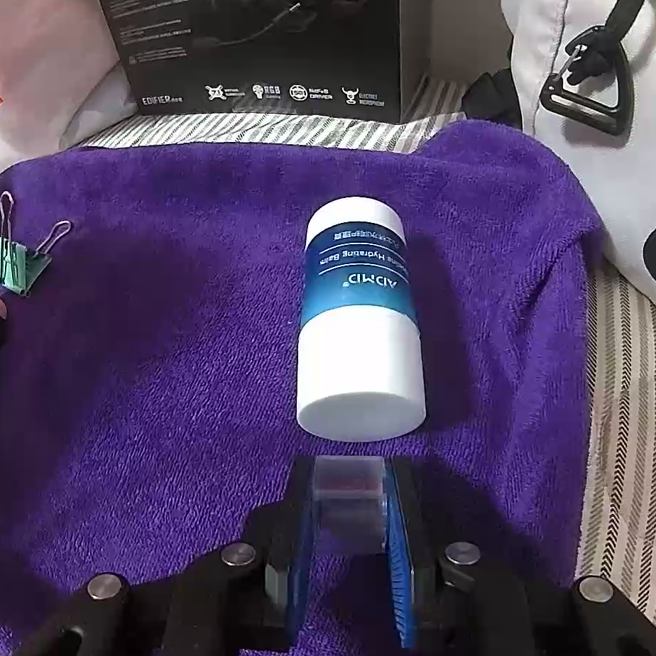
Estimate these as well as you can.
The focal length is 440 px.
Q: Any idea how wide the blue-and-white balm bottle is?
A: About 33 mm
